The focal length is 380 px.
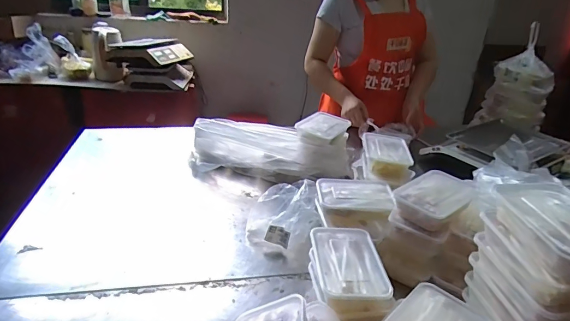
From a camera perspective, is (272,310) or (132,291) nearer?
(272,310)

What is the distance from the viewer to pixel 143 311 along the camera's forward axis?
25.79 inches

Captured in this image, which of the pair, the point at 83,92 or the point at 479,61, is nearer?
the point at 83,92

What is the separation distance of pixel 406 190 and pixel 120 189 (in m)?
0.792

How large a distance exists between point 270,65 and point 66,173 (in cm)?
112.8

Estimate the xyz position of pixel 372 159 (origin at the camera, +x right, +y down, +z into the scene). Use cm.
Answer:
(19.7, -0.3, 86.0)

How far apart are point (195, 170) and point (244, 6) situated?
0.933 m

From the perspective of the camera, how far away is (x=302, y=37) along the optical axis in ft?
5.862

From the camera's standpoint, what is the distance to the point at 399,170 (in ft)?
2.835

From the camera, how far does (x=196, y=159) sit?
107.1cm

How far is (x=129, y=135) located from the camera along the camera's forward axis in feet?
3.986

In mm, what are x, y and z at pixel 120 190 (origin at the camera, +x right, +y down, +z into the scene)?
(-471, 87, 1092)

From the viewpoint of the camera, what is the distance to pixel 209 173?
1.077m

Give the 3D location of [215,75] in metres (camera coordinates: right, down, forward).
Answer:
(-0.338, -0.415, 1.858)

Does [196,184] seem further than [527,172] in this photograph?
Yes

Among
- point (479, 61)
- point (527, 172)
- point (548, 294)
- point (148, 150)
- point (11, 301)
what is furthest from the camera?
point (479, 61)

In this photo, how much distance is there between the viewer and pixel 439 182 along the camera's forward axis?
2.494ft

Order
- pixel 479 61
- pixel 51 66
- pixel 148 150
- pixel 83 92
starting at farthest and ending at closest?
pixel 479 61 → pixel 83 92 → pixel 51 66 → pixel 148 150

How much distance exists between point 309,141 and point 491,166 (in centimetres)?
44.1

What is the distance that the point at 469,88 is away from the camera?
1838mm

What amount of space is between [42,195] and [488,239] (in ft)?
3.057

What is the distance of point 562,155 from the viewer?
108.5 cm

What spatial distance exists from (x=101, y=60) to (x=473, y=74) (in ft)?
5.284
